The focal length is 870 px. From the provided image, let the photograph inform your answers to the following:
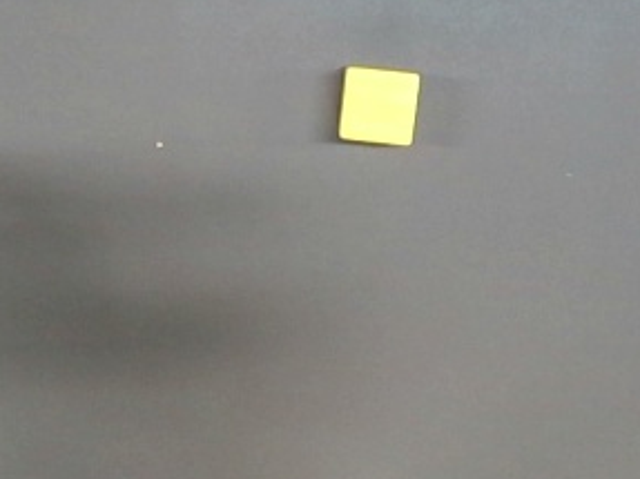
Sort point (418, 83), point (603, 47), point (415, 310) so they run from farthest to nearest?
point (415, 310) → point (603, 47) → point (418, 83)

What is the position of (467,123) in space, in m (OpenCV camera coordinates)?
(0.107, -0.084, 0.630)

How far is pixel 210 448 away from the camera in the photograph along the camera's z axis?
688 millimetres

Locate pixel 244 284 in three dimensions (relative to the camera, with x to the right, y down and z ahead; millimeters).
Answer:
(-58, 34, 658)

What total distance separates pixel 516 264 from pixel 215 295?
229 mm

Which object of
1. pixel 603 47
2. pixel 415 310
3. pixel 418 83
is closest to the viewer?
pixel 418 83

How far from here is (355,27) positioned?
616mm

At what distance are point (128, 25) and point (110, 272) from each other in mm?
185

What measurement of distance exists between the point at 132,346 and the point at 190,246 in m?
0.09

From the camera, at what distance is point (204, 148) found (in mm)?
636

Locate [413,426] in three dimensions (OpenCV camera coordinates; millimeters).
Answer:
(74, 147, 682)

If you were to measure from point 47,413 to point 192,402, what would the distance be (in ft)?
0.38

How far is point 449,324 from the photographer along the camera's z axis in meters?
0.66

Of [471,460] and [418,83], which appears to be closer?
[418,83]

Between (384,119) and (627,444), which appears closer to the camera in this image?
(384,119)

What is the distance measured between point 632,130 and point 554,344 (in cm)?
17.1

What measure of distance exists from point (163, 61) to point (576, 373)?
1.285 ft

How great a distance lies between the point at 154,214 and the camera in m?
0.65

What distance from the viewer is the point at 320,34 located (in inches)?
24.30

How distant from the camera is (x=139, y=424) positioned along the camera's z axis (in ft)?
2.25

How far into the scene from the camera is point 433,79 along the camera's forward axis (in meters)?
0.62

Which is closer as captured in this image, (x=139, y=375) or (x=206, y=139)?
(x=206, y=139)

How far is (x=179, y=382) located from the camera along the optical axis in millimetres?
676
